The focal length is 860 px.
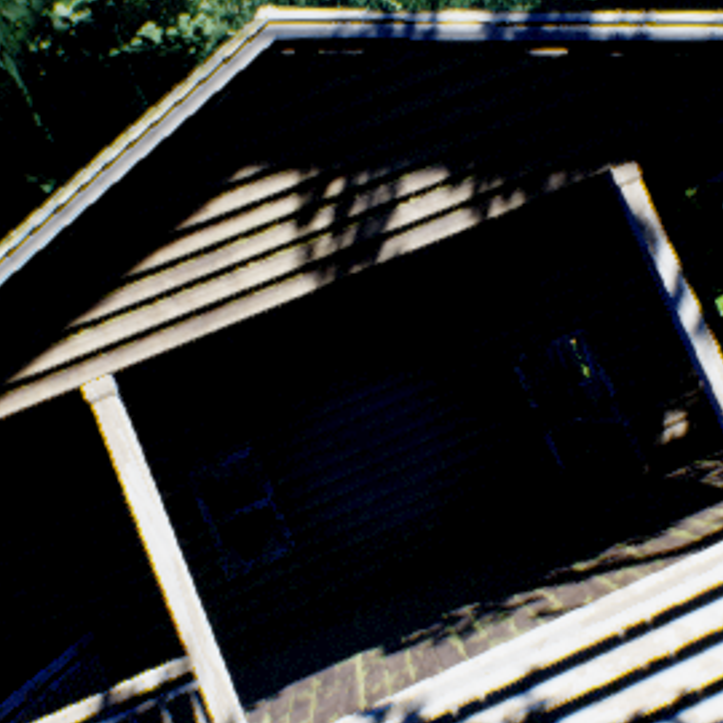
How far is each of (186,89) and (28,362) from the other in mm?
2659

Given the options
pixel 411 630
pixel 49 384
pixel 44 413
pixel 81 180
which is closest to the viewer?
pixel 81 180

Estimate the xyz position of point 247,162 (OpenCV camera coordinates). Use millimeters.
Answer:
(-1002, -1790, 7549)

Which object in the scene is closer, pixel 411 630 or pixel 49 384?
pixel 49 384

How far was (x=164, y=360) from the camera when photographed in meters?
7.83

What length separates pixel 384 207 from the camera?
7.54m

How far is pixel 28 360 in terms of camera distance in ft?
24.3

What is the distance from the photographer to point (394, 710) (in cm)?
714

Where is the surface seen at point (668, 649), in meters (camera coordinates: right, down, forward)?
(2.38, 2.20, 6.67)

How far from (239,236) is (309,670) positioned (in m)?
5.01

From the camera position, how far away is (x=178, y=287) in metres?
7.46

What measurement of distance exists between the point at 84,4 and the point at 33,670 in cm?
1447

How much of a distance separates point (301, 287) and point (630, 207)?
3054mm

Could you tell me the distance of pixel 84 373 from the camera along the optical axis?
7391 mm

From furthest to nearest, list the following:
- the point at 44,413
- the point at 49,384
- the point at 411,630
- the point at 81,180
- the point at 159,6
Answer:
the point at 159,6, the point at 411,630, the point at 44,413, the point at 49,384, the point at 81,180

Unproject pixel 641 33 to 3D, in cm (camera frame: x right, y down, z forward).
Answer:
(242, -285, 716)

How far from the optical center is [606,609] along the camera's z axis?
23.7ft

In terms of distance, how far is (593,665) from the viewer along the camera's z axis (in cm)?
694

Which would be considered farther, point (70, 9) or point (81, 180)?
point (70, 9)

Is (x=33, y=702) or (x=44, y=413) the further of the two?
(x=33, y=702)

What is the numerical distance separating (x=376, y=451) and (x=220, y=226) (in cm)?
564

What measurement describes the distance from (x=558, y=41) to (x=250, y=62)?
2.64 metres

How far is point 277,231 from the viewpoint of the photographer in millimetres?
7509
